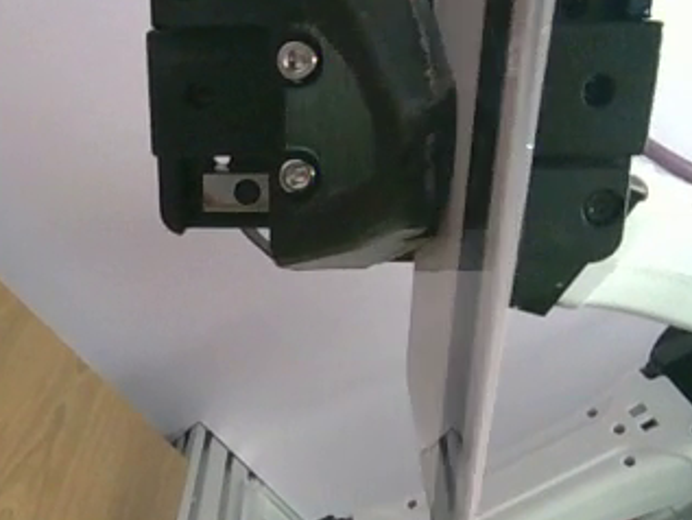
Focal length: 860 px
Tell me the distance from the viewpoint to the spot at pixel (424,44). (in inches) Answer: 4.5 in
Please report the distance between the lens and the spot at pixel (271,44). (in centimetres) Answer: 16.2 cm
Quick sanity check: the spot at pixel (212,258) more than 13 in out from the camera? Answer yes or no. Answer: Yes
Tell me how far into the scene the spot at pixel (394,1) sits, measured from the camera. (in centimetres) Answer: 12.5 cm
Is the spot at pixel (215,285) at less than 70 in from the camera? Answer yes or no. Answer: Yes
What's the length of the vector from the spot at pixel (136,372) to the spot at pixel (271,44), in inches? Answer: 25.2 in
